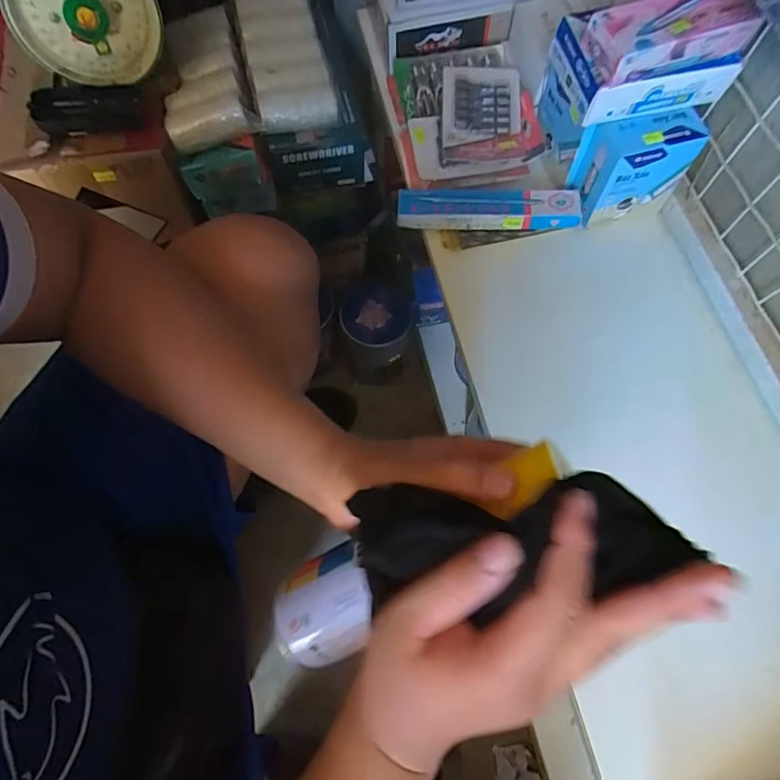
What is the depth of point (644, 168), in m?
0.511
